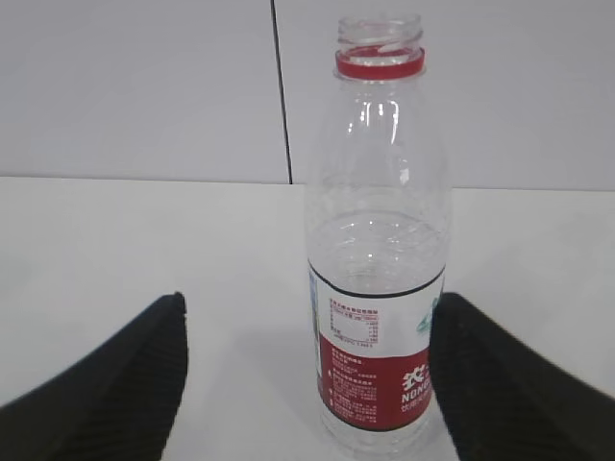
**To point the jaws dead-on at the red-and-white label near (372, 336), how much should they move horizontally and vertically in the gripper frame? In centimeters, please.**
It's 3 centimeters to the right and 6 centimeters down in the gripper's frame.

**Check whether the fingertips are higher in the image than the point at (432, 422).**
Yes.

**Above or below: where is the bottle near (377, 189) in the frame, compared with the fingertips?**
The bottle near (377, 189) appears above the fingertips in the frame.

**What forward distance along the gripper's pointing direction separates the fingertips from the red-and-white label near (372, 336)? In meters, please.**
The red-and-white label near (372, 336) is 0.06 meters ahead.

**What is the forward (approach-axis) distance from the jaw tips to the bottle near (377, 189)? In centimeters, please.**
7 centimeters forward.

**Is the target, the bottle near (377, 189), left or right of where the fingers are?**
Right!

